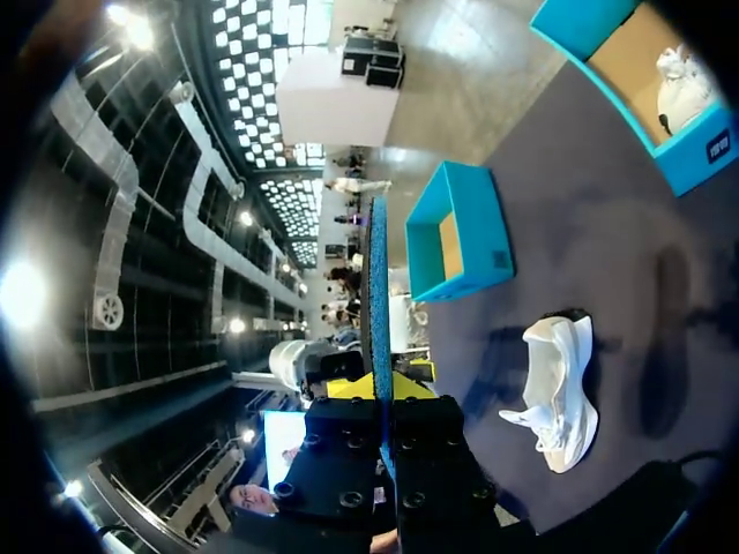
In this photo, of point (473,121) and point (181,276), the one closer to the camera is point (473,121).
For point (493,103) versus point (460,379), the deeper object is point (493,103).
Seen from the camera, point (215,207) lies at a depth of 18.0 feet.
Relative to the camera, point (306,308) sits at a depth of 24.8 feet.
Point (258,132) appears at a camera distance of 17.2 feet.
